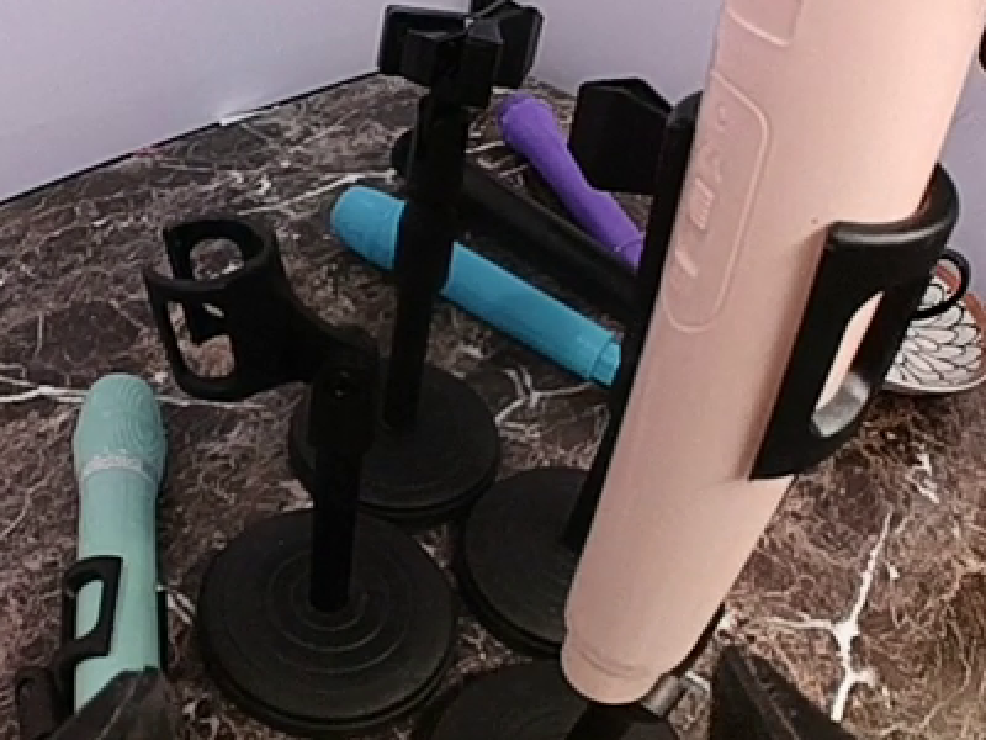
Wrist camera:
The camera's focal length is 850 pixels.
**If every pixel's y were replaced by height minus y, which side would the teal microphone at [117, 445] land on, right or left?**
Left.

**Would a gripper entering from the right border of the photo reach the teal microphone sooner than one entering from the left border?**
No.

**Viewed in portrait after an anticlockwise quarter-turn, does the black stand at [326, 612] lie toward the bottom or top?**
Bottom.

